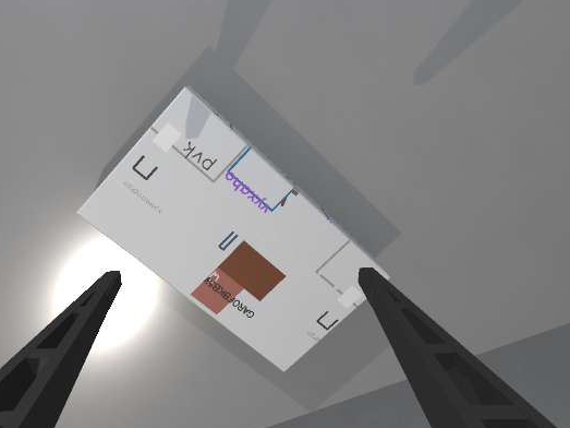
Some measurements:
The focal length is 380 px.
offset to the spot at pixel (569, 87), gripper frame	right by 186 millimetres, up by 62 millimetres, forward by 96 millimetres
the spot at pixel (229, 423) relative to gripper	left by 7 millimetres, down by 168 millimetres, forward by 80 millimetres
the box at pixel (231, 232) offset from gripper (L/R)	left by 4 millimetres
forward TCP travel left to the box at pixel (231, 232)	60 millimetres
